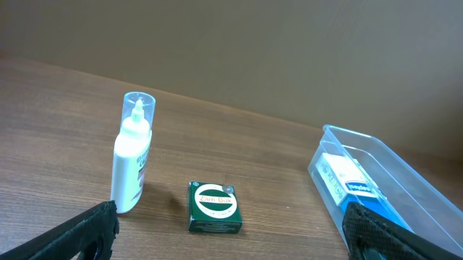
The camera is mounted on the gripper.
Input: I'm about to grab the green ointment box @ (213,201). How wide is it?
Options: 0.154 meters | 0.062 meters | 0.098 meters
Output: 0.062 meters
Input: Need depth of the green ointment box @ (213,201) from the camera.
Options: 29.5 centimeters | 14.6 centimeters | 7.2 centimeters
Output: 29.5 centimeters
